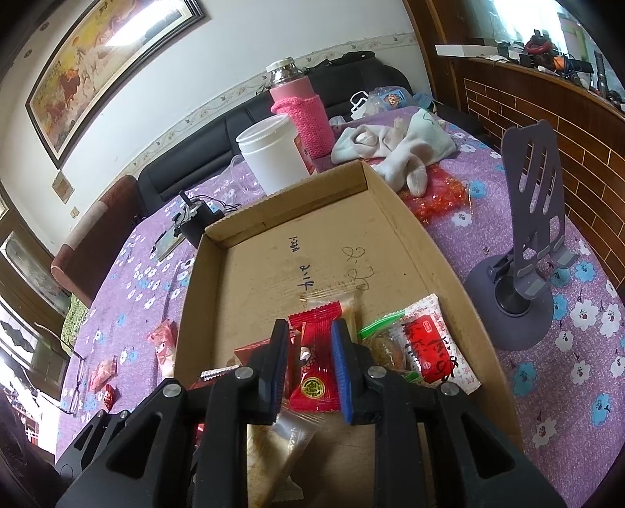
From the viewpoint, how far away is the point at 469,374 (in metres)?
0.102

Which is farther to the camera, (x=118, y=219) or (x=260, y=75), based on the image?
(x=118, y=219)

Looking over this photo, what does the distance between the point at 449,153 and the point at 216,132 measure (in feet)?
4.392

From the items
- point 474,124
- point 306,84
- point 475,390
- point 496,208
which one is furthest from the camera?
point 474,124

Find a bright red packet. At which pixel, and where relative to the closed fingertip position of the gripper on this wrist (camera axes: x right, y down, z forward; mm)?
(315, 371), offset (2, 25, -3)

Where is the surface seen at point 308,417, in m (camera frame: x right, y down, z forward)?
(-0.001, 0.086, 0.114)

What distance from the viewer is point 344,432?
0.398 feet

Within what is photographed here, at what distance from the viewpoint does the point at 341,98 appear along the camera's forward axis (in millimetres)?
1085

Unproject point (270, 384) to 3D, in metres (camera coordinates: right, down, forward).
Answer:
(-0.014, 0.041, 0.074)

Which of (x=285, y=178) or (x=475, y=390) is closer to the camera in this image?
(x=475, y=390)

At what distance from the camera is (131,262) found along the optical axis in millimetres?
465

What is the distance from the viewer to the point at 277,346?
0.315 ft

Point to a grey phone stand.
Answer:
(531,234)

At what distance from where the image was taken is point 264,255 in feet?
0.835

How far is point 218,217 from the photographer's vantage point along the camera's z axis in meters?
0.354

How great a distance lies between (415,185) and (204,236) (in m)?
0.249

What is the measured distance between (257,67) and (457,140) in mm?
1426

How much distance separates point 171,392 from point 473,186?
27.9 centimetres

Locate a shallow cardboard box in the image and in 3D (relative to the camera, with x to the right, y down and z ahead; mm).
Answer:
(281, 206), at (-32, -63, 264)

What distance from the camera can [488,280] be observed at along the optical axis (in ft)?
0.487
